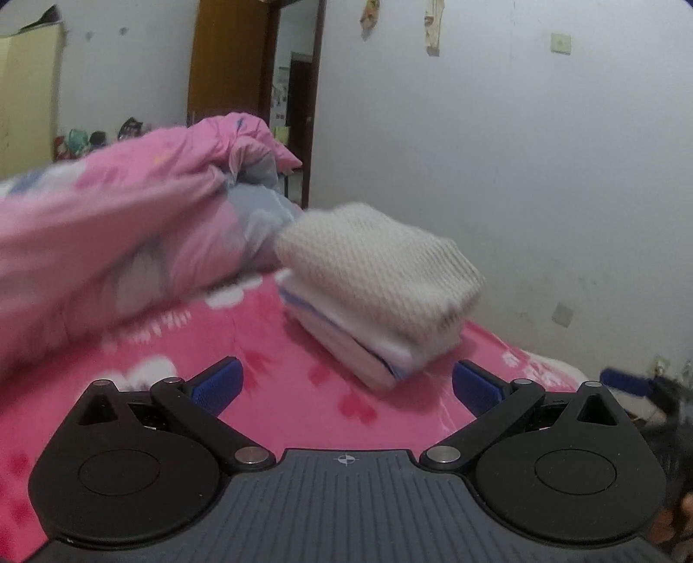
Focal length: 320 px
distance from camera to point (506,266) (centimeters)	132.1
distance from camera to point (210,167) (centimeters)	68.1
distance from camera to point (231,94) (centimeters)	248.2
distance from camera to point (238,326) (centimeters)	61.2
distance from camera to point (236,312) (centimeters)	64.8
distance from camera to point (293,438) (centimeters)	40.5
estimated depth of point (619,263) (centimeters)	89.4
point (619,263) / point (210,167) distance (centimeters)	138.7
